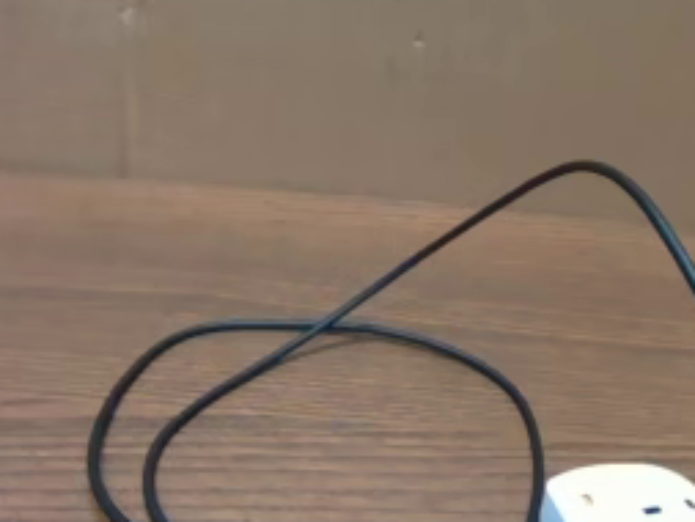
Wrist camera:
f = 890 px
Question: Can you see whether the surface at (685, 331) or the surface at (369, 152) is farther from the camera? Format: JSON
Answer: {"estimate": "surface at (369, 152)"}

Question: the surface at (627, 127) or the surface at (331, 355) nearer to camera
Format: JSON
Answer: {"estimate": "surface at (331, 355)"}

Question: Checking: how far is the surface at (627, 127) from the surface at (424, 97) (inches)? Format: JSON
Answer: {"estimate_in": 5.6}

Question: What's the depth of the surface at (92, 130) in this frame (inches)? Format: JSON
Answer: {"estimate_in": 24.8}

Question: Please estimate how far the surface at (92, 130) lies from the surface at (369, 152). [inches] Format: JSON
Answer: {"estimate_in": 7.5}

